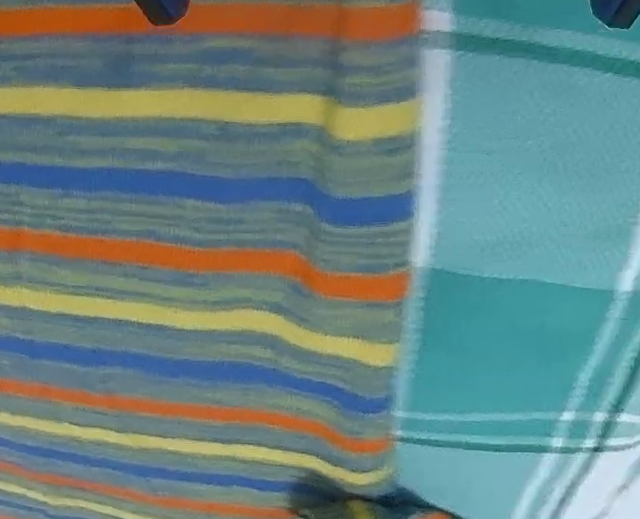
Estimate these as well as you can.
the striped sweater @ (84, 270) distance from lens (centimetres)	19.7
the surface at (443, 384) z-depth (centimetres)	22.5
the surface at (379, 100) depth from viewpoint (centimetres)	15.8
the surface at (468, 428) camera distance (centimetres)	24.2
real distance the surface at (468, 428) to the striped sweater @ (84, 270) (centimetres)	16.9
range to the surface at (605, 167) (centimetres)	16.9
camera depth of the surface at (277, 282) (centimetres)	19.4
